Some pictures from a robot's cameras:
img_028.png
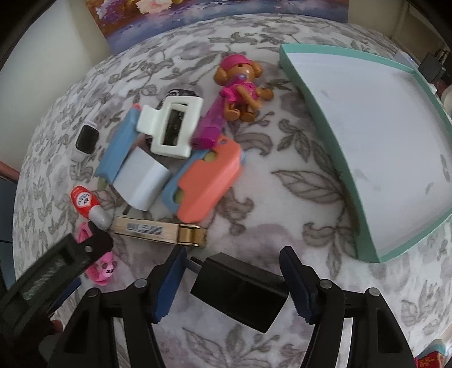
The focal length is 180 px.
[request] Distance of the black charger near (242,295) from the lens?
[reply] approximately 3.3 inches
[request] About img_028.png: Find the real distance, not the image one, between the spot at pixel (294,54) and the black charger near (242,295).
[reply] approximately 9.6 inches
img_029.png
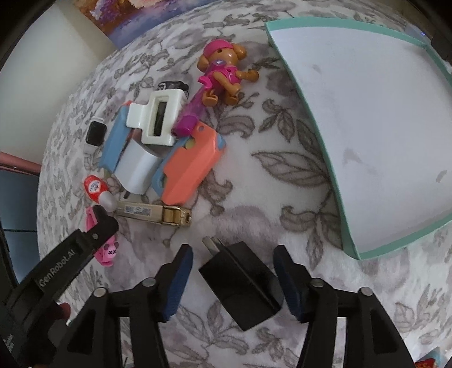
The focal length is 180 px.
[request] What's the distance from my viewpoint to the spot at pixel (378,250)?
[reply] approximately 3.0 inches
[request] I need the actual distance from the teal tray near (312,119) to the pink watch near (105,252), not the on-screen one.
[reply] approximately 8.4 inches
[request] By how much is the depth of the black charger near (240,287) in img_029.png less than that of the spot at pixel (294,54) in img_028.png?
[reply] 2.9 inches
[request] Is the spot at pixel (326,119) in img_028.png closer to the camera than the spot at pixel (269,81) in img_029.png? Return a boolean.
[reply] true
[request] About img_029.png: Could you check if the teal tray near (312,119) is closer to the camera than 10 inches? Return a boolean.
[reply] true
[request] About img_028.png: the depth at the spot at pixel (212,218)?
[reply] approximately 5.4 inches
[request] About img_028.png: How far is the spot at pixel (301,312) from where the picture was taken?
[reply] approximately 2.4 inches
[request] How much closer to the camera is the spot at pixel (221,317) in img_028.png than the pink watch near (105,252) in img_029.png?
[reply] 1.1 inches
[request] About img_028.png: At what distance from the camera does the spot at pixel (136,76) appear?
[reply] approximately 8.9 inches
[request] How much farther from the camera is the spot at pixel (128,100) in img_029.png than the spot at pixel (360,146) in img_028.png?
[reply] 3.5 inches
